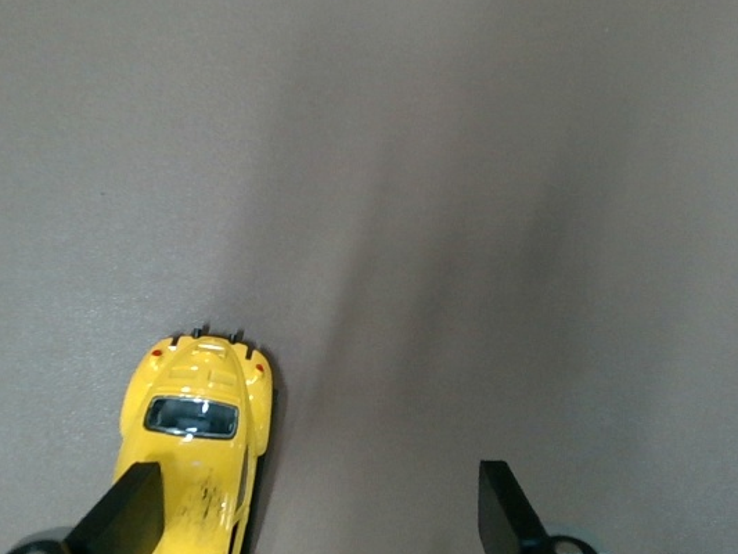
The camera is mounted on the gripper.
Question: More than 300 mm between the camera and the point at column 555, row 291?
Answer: No

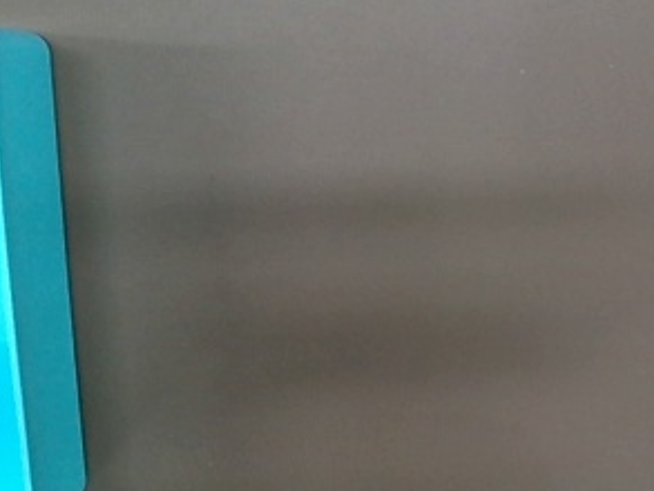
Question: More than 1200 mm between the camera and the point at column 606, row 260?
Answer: No

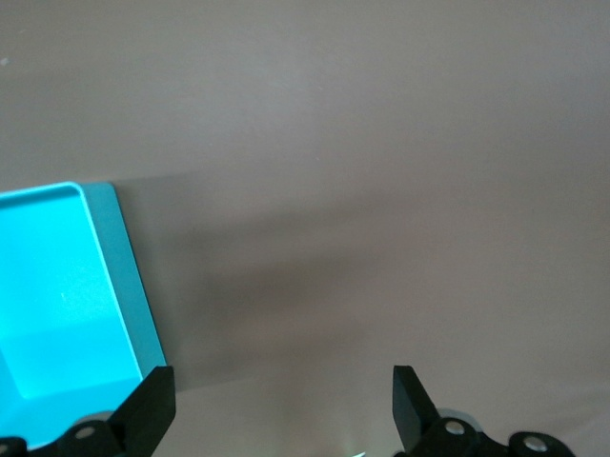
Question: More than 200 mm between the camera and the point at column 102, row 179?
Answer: Yes

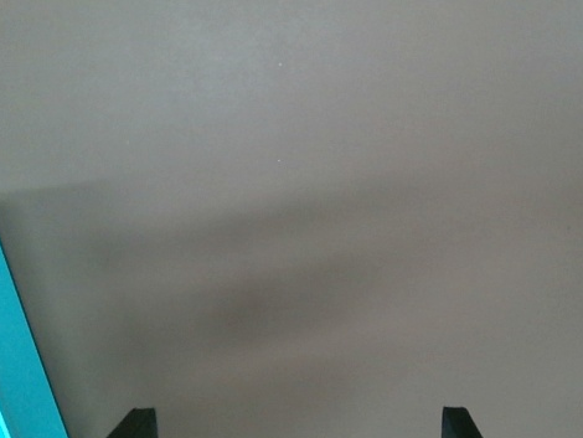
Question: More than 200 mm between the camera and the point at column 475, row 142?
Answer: Yes

